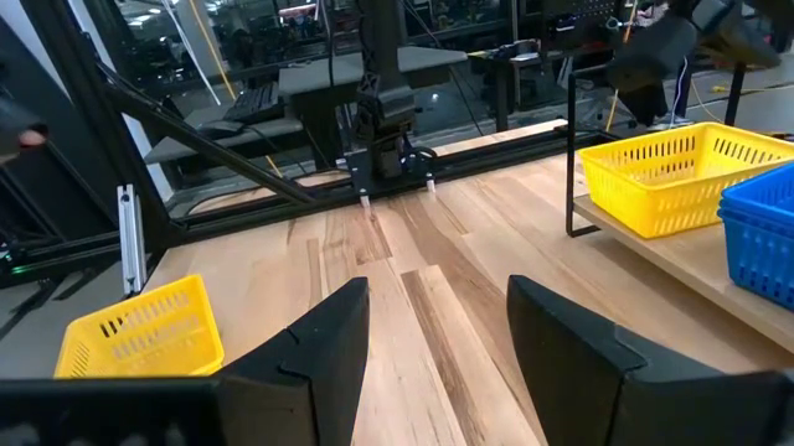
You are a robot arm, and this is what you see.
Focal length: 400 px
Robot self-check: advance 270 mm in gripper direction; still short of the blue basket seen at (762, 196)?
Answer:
no
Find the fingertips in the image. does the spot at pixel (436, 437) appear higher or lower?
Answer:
lower
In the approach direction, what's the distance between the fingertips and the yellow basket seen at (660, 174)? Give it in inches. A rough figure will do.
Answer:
13 in
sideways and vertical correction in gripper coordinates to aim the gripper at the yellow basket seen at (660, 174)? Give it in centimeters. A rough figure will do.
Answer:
right 27 cm, then down 5 cm
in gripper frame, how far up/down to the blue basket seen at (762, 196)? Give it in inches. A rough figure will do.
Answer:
down 1 in
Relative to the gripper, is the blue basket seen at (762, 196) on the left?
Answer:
no
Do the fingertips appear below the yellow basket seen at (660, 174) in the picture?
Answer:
yes
